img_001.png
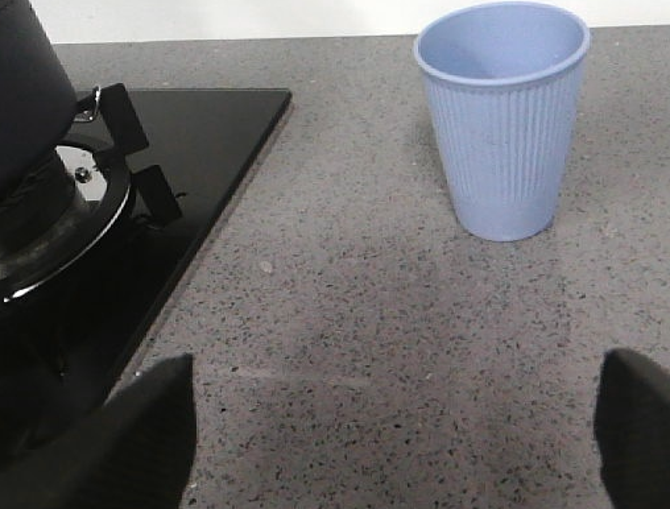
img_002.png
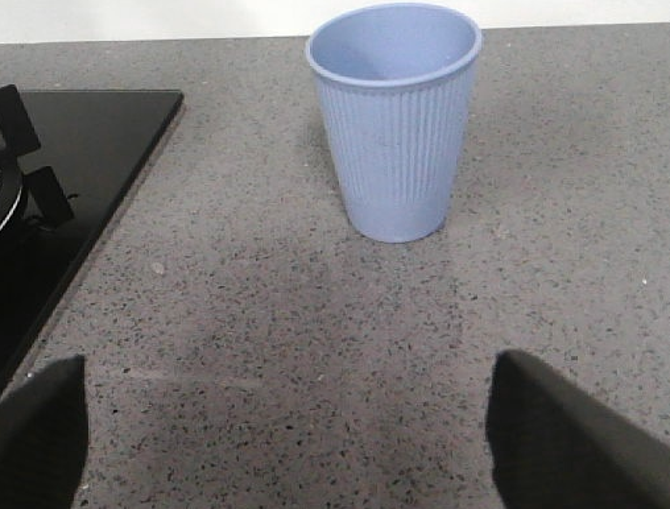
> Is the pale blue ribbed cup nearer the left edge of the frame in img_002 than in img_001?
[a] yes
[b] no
[a] yes
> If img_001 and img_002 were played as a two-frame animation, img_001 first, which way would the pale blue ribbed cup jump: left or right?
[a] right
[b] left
[b] left
